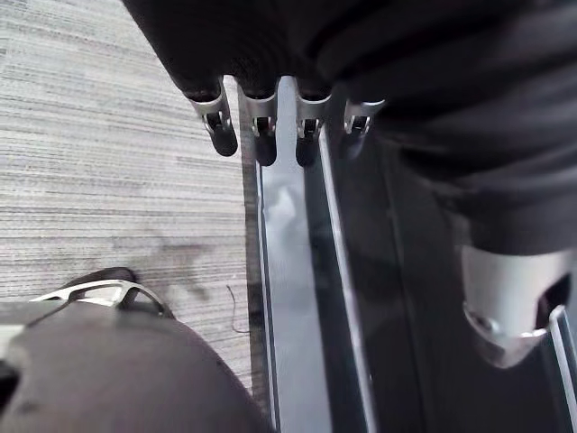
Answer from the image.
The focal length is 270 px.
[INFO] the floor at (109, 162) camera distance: 20.5 in
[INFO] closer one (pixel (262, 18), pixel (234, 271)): pixel (262, 18)
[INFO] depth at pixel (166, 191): 21.8 in
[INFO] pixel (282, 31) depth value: 2.5 in
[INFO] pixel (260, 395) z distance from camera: 21.4 in
